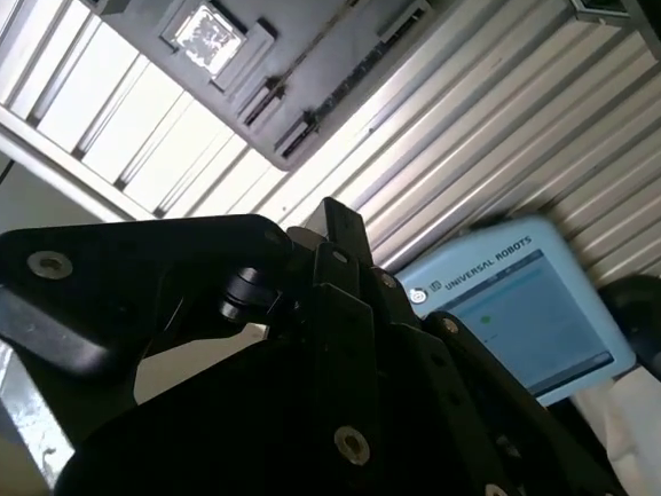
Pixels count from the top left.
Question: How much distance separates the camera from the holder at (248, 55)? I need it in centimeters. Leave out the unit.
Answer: 31.0

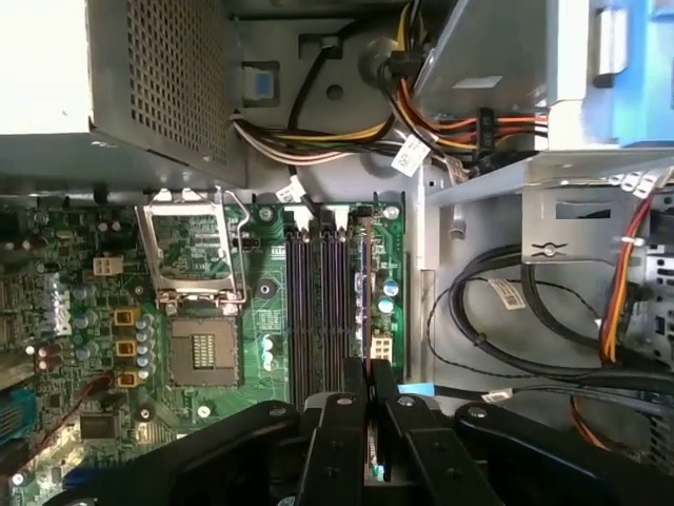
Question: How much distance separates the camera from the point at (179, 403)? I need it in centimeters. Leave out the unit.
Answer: 24.8

